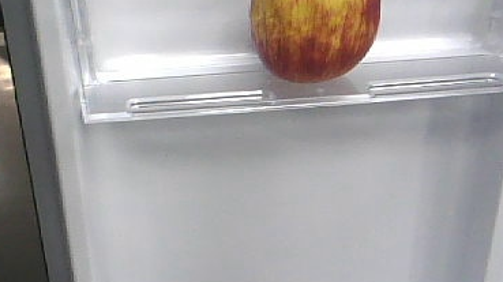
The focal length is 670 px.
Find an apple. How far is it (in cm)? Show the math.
Position in the image: (315, 19)
Opposite edges: (250, 19), (379, 19)
Size in the image = 379 - 250 = 129 px
True size ~ 7.1 cm
Distance from the camera = focal length * true size / size in the image = 670 * 7.1 / 129 = 36.9 cm
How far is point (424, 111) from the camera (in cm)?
46.7
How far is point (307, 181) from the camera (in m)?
0.485
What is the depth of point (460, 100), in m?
0.470
